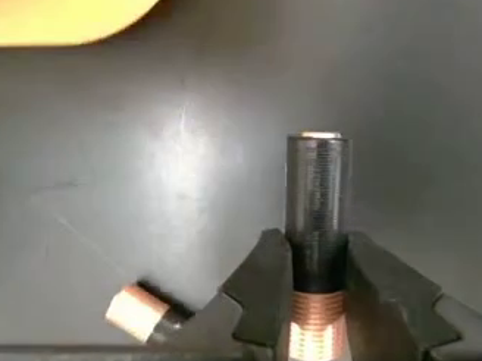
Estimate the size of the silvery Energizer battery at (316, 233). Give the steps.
Physical size: about 3.2 cm
Edge pixels: (315, 292), (319, 132)
Size in the image = sqrt((319 - 315)^2 + (292 - 132)^2) = 160 px
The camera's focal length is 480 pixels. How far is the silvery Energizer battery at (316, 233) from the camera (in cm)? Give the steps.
Depth = focal length * physical size / size in the image = 480 * 3.2 / 160 = 9.6 cm
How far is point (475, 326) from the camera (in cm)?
6.4
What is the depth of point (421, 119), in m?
0.158
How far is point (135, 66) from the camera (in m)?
0.166
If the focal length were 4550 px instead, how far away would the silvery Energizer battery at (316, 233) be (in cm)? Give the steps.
Depth = focal length * physical size / size in the image = 4550 * 3.2 / 160 = 91.0 cm
